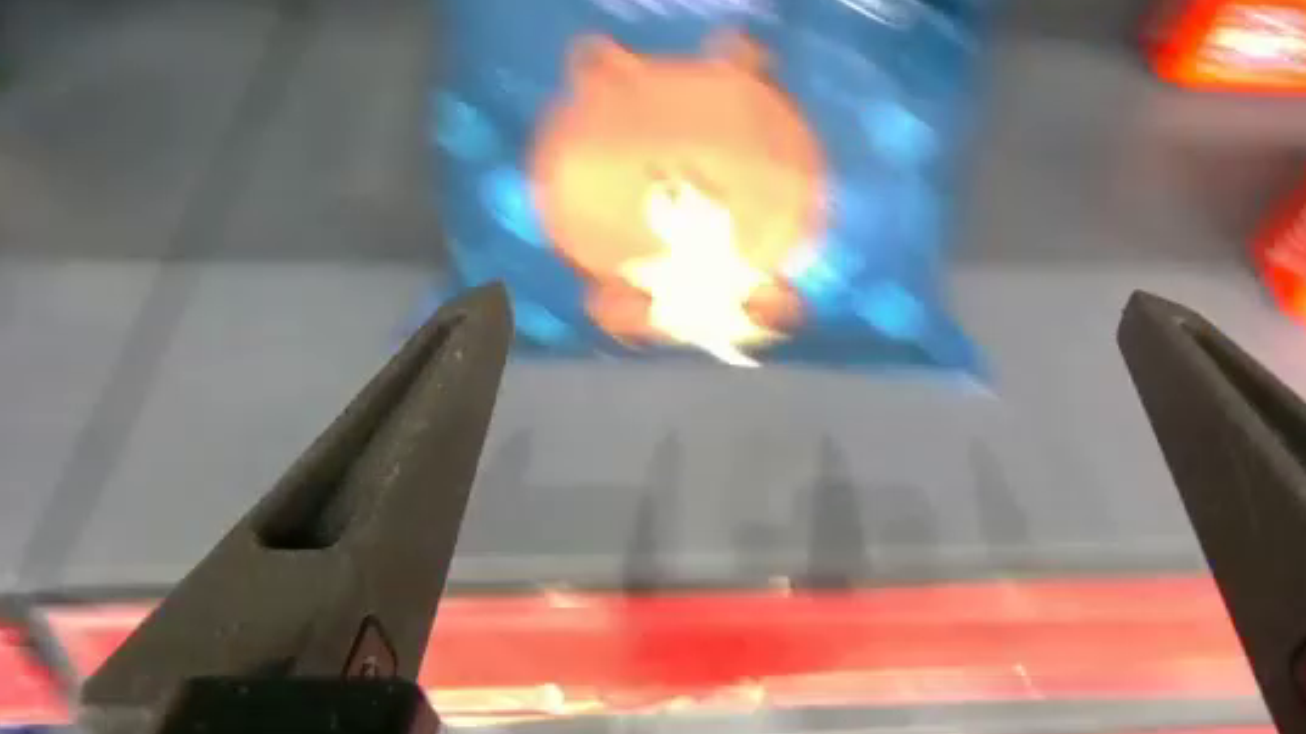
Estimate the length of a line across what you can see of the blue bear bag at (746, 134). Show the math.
Real span ≈ 16.7 cm
Edge pixels: (438, 134), (961, 134)
Span in pixels = 961 - 438 = 523 px
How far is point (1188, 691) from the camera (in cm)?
26.6
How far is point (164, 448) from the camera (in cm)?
25.9
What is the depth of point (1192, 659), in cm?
26.5
